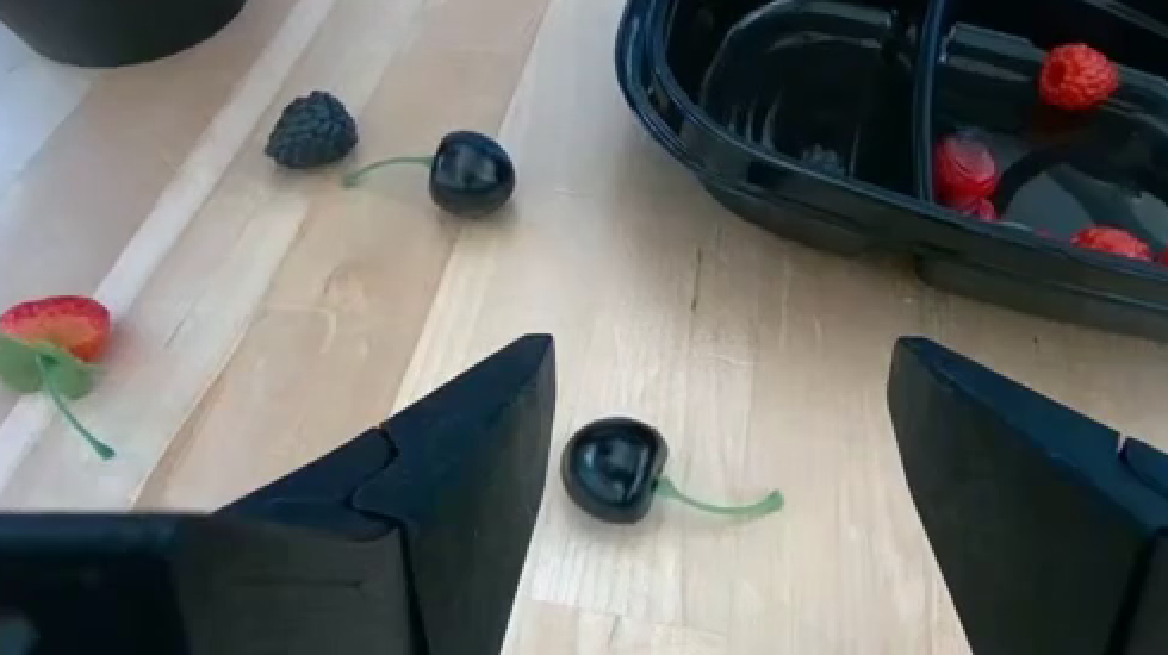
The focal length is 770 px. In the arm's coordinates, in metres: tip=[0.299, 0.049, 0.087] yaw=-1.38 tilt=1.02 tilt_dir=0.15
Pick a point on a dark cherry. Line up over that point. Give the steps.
Dark cherry: at (609, 468)
Where the gripper would land: (675, 565)
Gap right in the image ≈ -0.017 m
Gap up in the image ≈ 0.017 m
Image right, in the arm's axes = (cos(yaw), sin(yaw)) = (cos(-1.38), sin(-1.38)) = (0.190, -0.982)
Image up, in the arm's axes = (-sin(yaw), cos(yaw)) = (0.982, 0.190)
Move = gap right × image right + gap up × image up = -0.017 × (0.190, -0.982) + 0.017 × (0.982, 0.190) = (0.013, 0.020) m
New position = tip + move = (0.299, 0.049) + (0.013, 0.020) = (0.312, 0.069) m
Distance to move = √(0.013² + 0.020²) = 0.024 m
Lined up before the move (within 0.02 m)? 0.024 ≥ 0.02, so no
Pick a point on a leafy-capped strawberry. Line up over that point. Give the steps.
Leafy-capped strawberry: at (53, 325)
Where the gripper would land: (675, 565)
Gap right in the image ≈ -0.158 m
Gap up in the image ≈ 0.049 m
Image right, in the arm's axes = (cos(yaw), sin(yaw)) = (cos(-1.38), sin(-1.38)) = (0.190, -0.982)
Image up, in the arm's axes = (-sin(yaw), cos(yaw)) = (0.982, 0.190)
Move = gap right × image right + gap up × image up = -0.158 × (0.190, -0.982) + 0.049 × (0.982, 0.190) = (0.018, 0.164) m
New position = tip + move = (0.299, 0.049) + (0.018, 0.164) = (0.317, 0.213) m
Distance to move = √(0.018² + 0.164²) = 0.165 m
Lined up before the move (within 0.02 m)? 0.165 ≥ 0.02, so no
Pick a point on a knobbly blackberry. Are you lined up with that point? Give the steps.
Knobbly blackberry: at (311, 129)
Where the gripper would land: (675, 565)
Gap right in the image ≈ -0.112 m
Gap up in the image ≈ 0.120 m
Image right, in the arm's axes = (cos(yaw), sin(yaw)) = (cos(-1.38), sin(-1.38)) = (0.190, -0.982)
Image up, in the arm's axes = (-sin(yaw), cos(yaw)) = (0.982, 0.190)
Move = gap right × image right + gap up × image up = -0.112 × (0.190, -0.982) + 0.120 × (0.982, 0.190) = (0.097, 0.133) m
New position = tip + move = (0.299, 0.049) + (0.097, 0.133) = (0.396, 0.182) m
Distance to move = √(0.097² + 0.133²) = 0.165 m
Lined up (within 0.02 m)? 0.165 ≥ 0.02, so no
